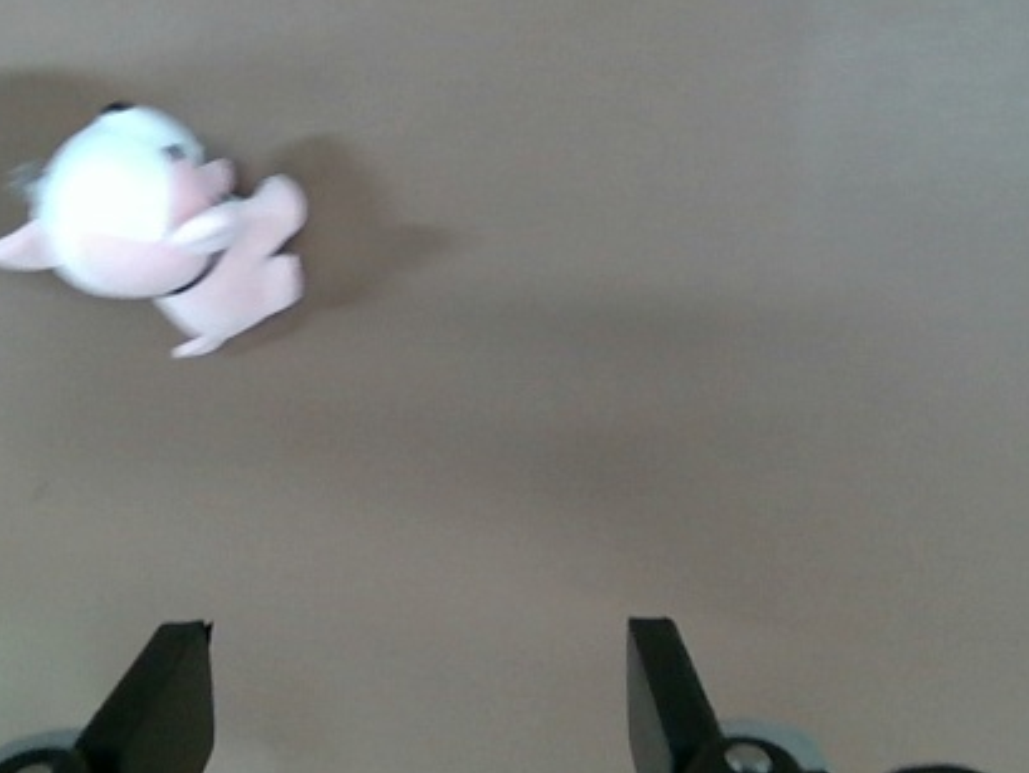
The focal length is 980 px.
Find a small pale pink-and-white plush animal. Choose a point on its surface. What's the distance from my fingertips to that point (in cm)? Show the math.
Where the fingertips would meet: at (417, 655), depth: about 16.4 cm
Small pale pink-and-white plush animal: at (137, 215), depth: about 55.1 cm
Forward = object depth - fingertip depth = 55.1 - 16.4 = 38.7 cm
Right of the fingertips: about -18.4 cm
Down from the fingertips: about -10.8 cm
Straight-line distance = sqrt(forward^2 + right^2 + down^2) = sqrt(38.7^2 + (-18.4)^2 + (-10.8)^2) = 44.2 cm
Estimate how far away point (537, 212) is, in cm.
62.9
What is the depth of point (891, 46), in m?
0.545
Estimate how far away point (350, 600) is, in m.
0.716
